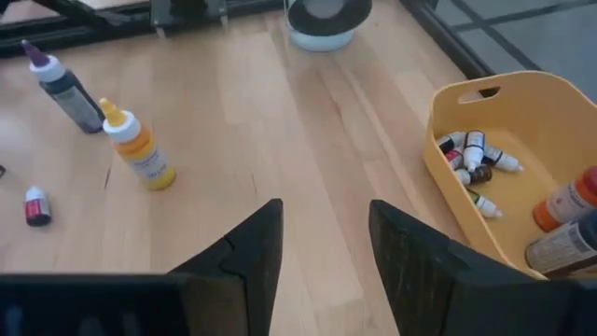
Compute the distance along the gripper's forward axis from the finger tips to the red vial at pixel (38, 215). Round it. approx. 18 cm
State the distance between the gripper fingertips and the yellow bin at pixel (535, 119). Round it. approx. 33 cm
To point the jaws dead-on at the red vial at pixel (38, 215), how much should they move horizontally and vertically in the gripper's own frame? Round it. left by 28 cm / down by 10 cm
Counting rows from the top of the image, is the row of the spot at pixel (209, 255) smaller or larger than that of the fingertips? larger
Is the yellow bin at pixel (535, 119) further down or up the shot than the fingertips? up
